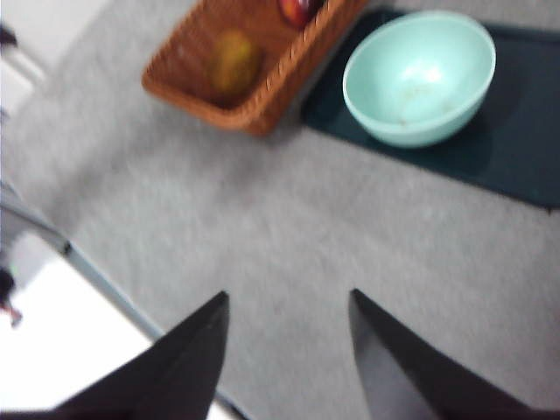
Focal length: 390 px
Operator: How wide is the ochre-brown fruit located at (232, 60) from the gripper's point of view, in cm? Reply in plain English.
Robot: About 5.4 cm.
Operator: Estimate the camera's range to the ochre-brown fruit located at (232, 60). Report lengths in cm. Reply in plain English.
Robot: That's 43.4 cm.
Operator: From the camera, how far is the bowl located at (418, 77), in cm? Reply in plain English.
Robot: The depth is 38.5 cm.
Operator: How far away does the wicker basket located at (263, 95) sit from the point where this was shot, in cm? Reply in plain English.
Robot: It's 37.7 cm away.
